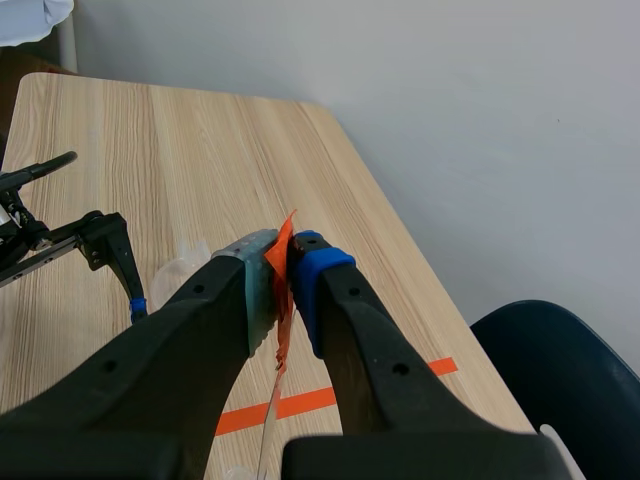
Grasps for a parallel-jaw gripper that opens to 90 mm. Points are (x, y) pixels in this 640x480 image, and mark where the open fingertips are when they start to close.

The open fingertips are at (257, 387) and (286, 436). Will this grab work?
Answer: Yes

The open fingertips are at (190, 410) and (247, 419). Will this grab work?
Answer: No

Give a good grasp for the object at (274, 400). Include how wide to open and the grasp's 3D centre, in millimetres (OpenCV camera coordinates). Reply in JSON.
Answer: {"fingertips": [[254, 415], [285, 423]], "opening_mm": 33, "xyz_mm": [-58, 188, 404]}

